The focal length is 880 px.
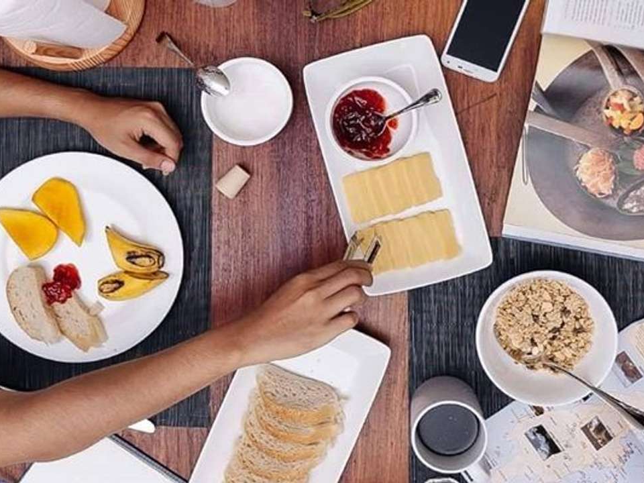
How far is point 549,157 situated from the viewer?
97 centimetres

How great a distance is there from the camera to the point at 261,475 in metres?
1.02

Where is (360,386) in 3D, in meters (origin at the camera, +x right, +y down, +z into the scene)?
(0.04, 0.16, 1.00)

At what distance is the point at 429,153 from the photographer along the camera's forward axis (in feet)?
3.29

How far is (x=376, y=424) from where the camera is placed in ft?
3.30

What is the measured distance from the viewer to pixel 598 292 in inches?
37.6

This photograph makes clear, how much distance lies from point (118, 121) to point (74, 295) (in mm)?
205

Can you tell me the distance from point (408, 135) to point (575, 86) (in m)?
0.19

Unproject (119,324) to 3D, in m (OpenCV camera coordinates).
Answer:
(-0.23, 0.09, 1.01)

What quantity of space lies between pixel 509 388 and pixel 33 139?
614 mm

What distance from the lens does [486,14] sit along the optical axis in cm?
96

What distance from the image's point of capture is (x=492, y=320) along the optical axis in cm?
97

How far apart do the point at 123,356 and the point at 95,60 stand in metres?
0.34

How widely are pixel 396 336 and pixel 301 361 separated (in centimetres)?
12

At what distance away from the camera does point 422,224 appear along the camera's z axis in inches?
39.3

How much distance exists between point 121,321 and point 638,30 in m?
0.66

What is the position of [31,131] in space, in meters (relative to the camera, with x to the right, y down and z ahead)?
(-0.34, -0.13, 1.03)

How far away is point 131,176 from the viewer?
3.30ft
